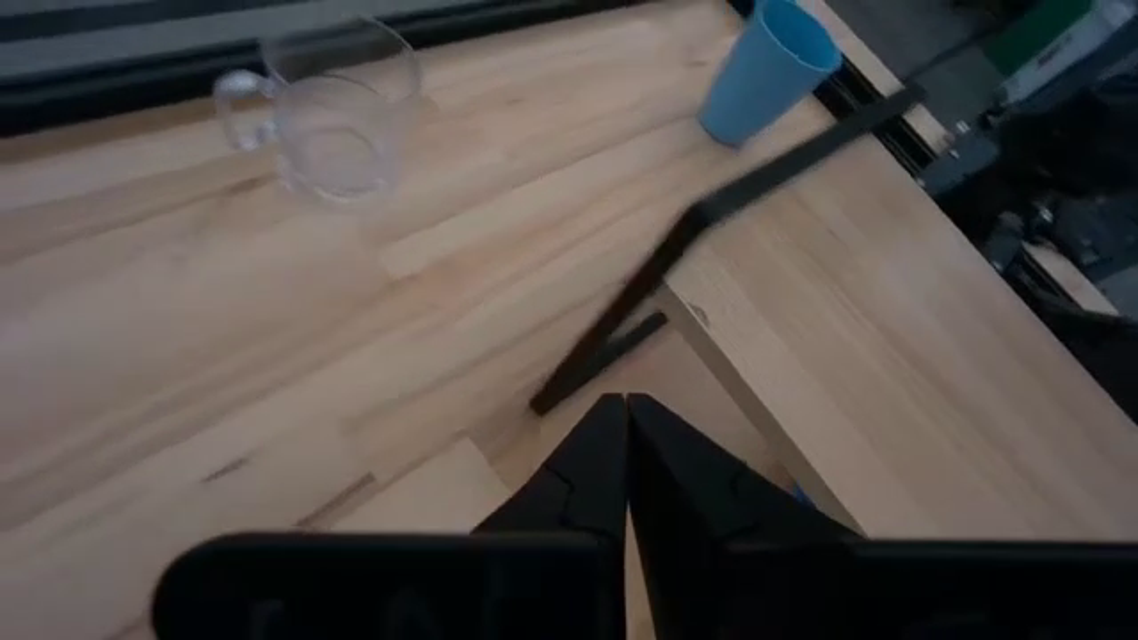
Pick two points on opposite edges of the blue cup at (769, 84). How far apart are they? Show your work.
Physical span ≈ 6.6 cm
Endpoints: (734, 43), (788, 107)
Span in pixels = √((788 − 734)² + (107 − 43)²) = 84 px
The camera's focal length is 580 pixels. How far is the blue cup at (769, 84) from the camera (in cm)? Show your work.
Depth = focal length × physical span ÷ span in pixels = 580 × 6.6 ÷ 84 = 45.6 cm
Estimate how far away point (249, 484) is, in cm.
25.6
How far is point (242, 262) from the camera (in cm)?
29.8
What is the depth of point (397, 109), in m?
0.352
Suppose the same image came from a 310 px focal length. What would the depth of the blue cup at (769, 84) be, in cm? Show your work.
Depth = focal length × physical span ÷ span in pixels = 310 × 6.6 ÷ 84 = 24.4 cm
